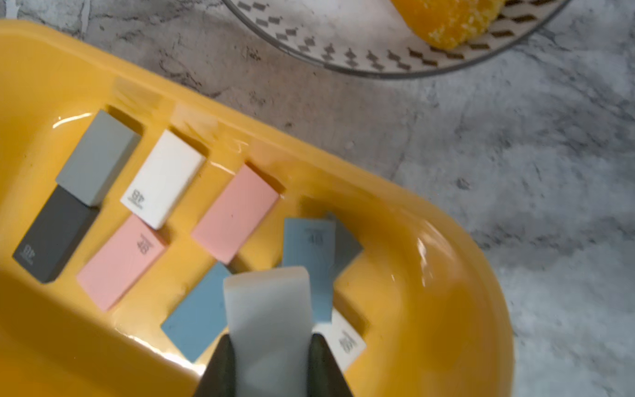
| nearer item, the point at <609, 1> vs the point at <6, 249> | The point at <6, 249>. |
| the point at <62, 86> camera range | 141 millimetres. |
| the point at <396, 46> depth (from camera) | 164 millimetres. |
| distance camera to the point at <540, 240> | 184 millimetres. |
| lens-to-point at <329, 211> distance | 165 millimetres. |
